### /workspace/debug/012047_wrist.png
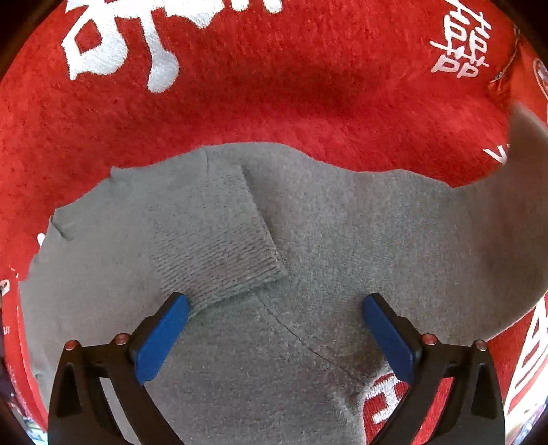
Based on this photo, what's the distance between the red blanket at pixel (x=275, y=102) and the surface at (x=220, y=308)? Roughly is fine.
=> 159 mm
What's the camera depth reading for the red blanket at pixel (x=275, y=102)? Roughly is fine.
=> 152 mm
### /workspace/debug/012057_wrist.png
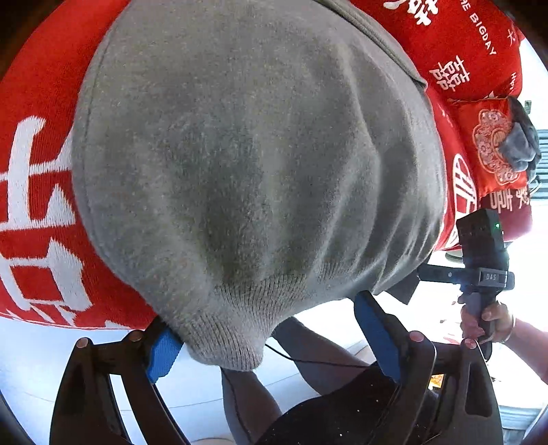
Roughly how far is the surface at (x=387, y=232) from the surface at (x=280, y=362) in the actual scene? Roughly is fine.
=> 951 mm
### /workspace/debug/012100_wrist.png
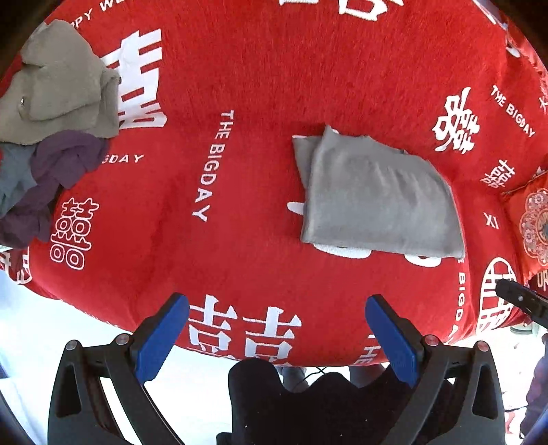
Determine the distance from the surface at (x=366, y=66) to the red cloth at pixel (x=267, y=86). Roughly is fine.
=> 216 mm
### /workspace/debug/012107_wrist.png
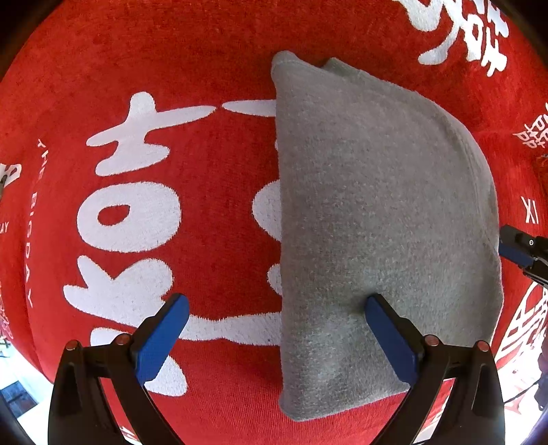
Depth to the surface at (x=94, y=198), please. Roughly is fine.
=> 204 mm
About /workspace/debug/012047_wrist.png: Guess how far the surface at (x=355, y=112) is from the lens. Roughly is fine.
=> 171 mm
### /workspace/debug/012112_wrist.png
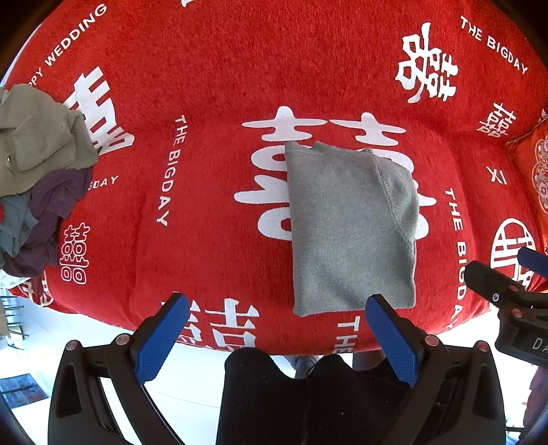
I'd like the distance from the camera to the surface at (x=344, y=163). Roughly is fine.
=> 341 mm
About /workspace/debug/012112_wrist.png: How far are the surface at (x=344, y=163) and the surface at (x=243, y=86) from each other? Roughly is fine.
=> 252 mm
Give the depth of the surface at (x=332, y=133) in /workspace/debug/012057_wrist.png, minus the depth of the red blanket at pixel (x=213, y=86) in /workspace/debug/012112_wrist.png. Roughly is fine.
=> -222 mm
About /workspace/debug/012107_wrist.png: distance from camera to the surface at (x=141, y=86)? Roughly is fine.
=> 193 mm
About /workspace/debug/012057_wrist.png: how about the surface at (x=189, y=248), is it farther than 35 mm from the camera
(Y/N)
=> Y
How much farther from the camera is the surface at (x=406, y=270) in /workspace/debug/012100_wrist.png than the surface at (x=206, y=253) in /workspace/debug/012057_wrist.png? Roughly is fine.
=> 278 mm
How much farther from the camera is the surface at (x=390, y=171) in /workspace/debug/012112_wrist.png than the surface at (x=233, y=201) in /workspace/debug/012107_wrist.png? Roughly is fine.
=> 119 mm
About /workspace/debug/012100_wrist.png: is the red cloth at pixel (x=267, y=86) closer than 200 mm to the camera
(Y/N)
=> N
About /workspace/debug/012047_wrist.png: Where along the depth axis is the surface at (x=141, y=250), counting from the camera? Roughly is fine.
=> 131 mm
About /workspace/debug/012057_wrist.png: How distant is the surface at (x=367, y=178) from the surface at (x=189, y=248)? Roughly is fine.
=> 91 mm
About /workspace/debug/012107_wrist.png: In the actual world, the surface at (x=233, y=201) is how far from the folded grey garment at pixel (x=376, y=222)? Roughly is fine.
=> 131 mm
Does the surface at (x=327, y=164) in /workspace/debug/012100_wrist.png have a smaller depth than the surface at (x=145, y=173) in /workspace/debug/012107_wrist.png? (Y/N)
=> N
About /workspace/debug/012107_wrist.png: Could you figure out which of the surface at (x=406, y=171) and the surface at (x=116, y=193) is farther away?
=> the surface at (x=116, y=193)
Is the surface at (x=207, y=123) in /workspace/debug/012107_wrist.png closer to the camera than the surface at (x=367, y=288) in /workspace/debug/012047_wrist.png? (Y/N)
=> N
